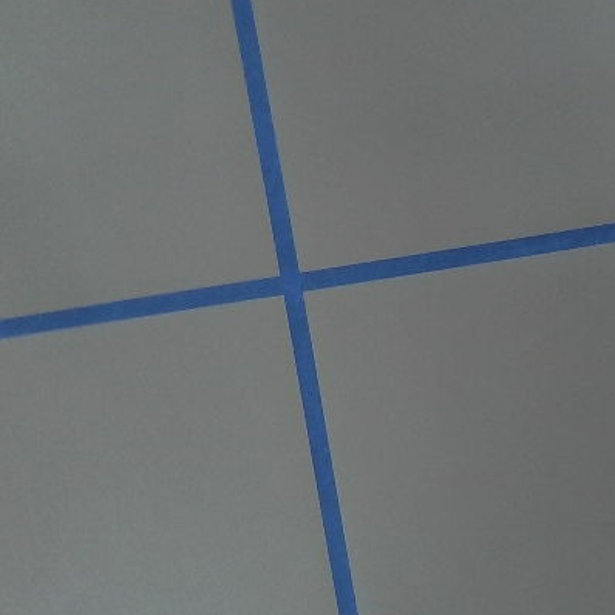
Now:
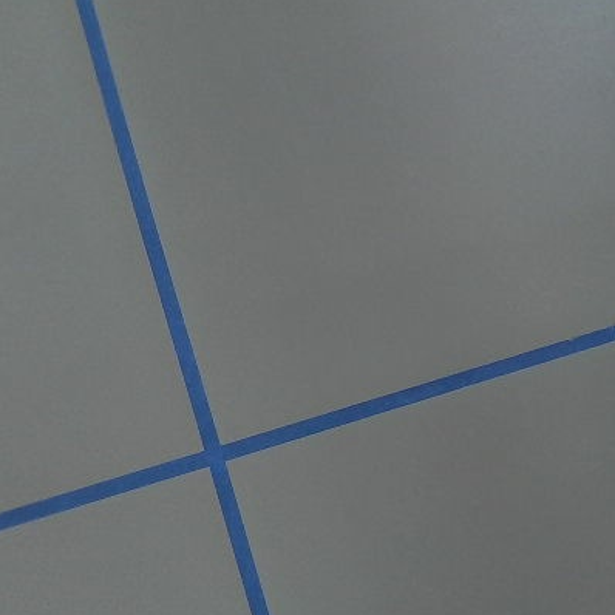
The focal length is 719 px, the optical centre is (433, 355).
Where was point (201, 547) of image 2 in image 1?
[264, 384]
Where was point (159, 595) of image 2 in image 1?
[212, 430]
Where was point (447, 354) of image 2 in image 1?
[582, 202]
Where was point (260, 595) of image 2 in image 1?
[324, 448]
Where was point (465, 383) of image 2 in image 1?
[598, 241]
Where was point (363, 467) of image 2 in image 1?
[462, 322]
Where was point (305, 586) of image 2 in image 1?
[376, 446]
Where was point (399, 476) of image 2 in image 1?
[502, 339]
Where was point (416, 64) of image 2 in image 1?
out of view
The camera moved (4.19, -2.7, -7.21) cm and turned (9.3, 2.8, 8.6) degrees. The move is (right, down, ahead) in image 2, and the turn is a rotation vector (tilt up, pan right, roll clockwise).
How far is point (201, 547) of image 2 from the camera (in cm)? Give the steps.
Same point in image 1: (264, 384)
Lens distortion: small
Corrected for the turn = (264, 384) rotated by (-9.3, -2.8, -8.6) degrees = (238, 532)
Shift in x = 238 − 201 = 37 px
Pixels from centre = 238 − 433 = -195 px
Depth = (focal length × move right − pixels from centre × move ahead) ÷ shift = (719 × 4.19 − (-195) × (-7.21)) ÷ 37 = (3012.61 − 1405.95) ÷ 37 = 1606.66 ÷ 37 = 43.4 cm
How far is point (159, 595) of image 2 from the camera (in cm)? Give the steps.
Same point in image 1: (212, 430)
Lens distortion: small
Corrected for the turn = (212, 430) rotated by (-9.3, -2.8, -8.6) degrees = (188, 590)
Shift in x = 188 − 159 = 29 px
Pixels from centre = 188 − 433 = -245 px
Depth = (focal length × move right − pixels from centre × move ahead) ÷ shift = (719 × 4.19 − (-245) × (-7.21)) ÷ 29 = (3012.61 − 1766.45) ÷ 29 = 1246.16 ÷ 29 = 43.0 cm
